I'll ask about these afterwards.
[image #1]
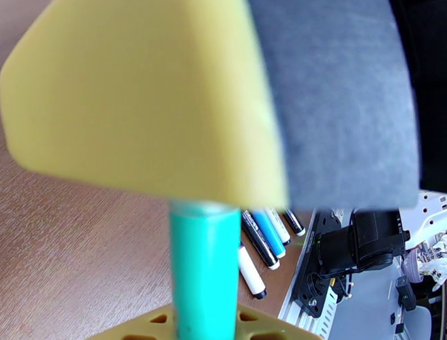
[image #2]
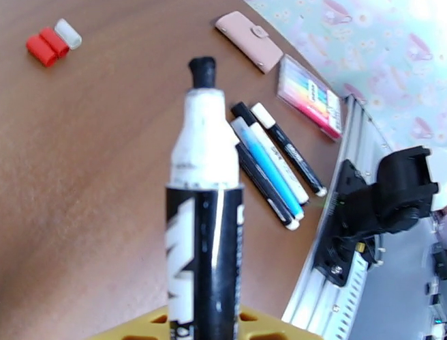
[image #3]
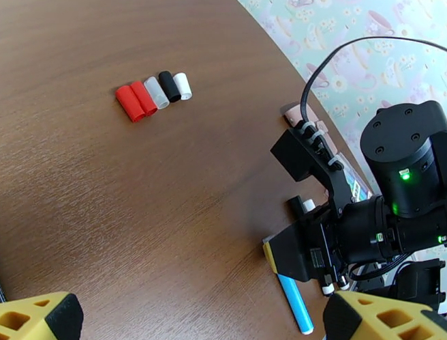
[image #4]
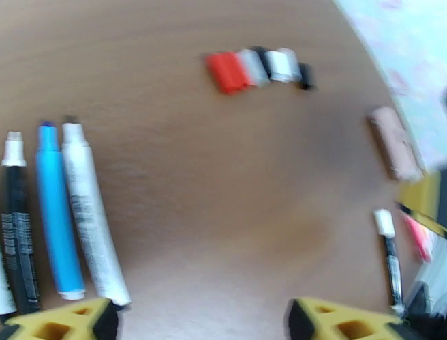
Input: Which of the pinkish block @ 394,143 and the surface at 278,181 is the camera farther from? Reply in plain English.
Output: The pinkish block @ 394,143 is further away.
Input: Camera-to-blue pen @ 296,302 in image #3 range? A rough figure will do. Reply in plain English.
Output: Roughly 29 centimeters.
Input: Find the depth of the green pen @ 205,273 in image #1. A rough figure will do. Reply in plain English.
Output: I'd say 5 centimeters.
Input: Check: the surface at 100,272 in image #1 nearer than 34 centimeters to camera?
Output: Yes.
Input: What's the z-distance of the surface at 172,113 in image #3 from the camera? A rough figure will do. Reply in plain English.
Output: It's 32 centimeters away.
